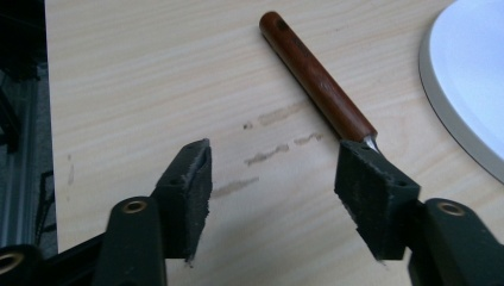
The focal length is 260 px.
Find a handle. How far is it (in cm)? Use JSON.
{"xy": [315, 76], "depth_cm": 16.8}
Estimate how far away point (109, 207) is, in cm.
15.0
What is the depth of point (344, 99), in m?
0.158
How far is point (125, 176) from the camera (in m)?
0.159
